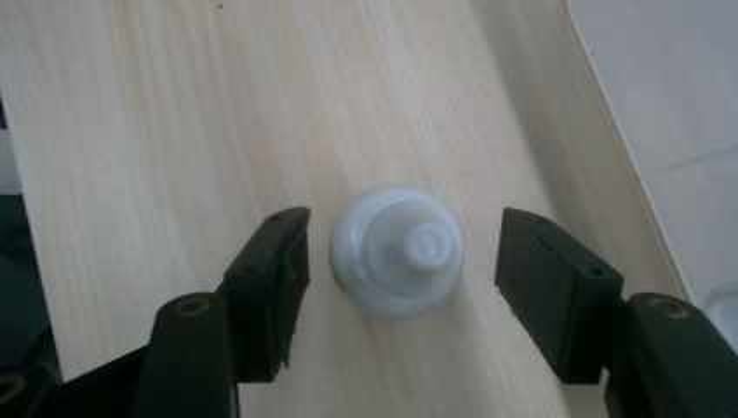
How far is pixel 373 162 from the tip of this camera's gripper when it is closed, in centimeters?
3.4

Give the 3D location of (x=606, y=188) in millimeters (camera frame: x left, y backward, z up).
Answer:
(-87, -137, 7)

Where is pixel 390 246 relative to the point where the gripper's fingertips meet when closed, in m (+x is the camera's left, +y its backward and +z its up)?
(0.002, -0.010, -0.006)

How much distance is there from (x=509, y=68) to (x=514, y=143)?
2.9 centimetres

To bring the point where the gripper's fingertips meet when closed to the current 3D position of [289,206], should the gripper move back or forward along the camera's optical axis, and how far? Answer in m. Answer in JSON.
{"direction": "forward", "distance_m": 0.021}

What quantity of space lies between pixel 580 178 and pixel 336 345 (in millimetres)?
106

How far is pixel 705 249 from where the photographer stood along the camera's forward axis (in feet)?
0.447

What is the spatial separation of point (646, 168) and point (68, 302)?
21.0 cm

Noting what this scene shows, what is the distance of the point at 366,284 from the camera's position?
127 mm

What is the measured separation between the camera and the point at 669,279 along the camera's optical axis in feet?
0.442

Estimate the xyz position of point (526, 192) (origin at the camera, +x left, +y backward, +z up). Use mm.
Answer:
(-57, -136, 6)

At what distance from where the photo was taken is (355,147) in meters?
0.136

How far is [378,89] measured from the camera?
13.9cm

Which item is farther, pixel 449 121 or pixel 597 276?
pixel 449 121

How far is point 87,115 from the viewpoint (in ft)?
0.443

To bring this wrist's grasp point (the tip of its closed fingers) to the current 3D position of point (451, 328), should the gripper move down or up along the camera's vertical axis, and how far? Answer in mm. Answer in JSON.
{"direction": "down", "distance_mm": 35}

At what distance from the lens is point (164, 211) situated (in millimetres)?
132

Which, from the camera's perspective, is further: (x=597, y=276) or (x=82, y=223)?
(x=82, y=223)

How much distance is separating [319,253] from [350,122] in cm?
4.8

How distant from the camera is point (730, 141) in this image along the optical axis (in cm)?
14.0

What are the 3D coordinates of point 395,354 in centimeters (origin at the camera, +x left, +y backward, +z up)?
(-0.9, -12.9, -5.0)

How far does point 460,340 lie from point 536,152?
0.239ft

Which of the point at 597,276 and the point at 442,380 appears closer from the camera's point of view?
the point at 597,276

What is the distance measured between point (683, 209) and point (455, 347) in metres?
0.098

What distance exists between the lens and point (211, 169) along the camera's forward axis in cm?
13.4
